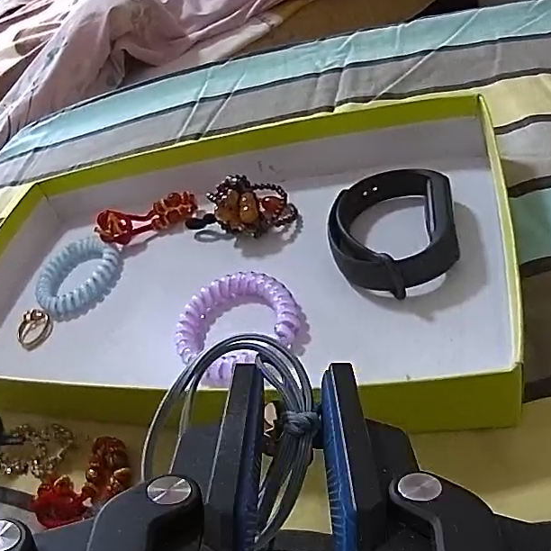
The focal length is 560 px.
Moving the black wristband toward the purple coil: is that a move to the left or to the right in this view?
left
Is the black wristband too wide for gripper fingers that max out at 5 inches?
no
